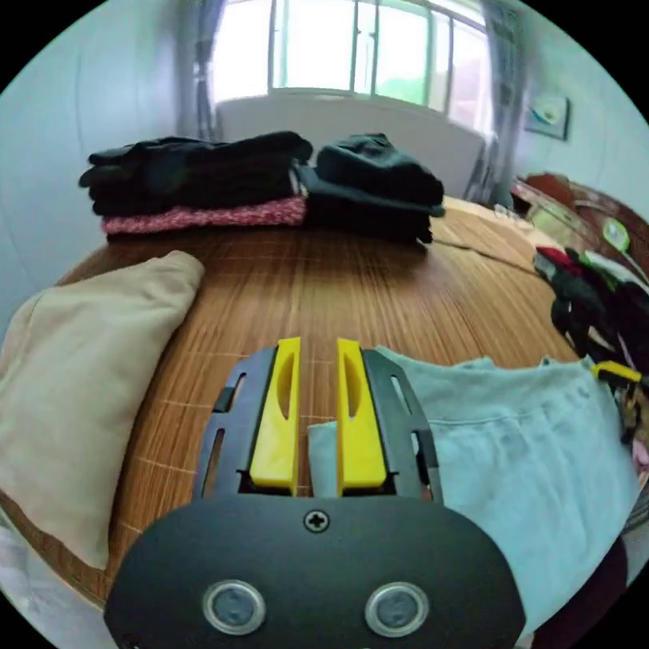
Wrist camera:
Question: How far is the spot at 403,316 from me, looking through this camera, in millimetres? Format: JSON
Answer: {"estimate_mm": 355}

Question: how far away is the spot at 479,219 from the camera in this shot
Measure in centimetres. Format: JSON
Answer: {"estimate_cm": 105.5}

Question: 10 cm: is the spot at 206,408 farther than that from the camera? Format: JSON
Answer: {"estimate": true}

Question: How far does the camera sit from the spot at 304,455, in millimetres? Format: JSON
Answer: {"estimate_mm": 192}

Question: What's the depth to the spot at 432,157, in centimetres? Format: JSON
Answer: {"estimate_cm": 173.7}

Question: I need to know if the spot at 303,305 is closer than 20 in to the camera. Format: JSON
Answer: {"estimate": true}

